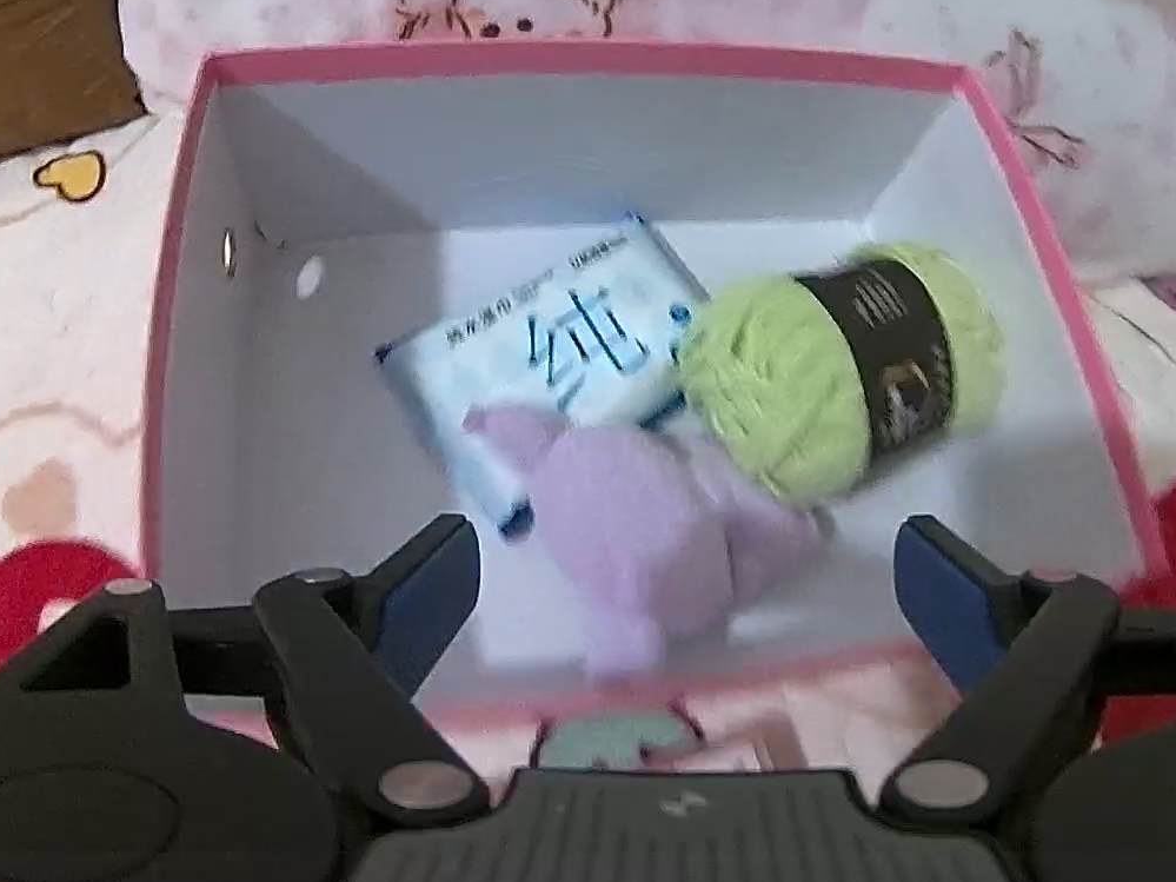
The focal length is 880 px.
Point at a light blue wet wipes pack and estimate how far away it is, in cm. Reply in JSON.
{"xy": [585, 339], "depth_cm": 33.0}
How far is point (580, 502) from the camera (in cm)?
28.2
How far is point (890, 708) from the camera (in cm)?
30.7
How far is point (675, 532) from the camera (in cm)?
27.9
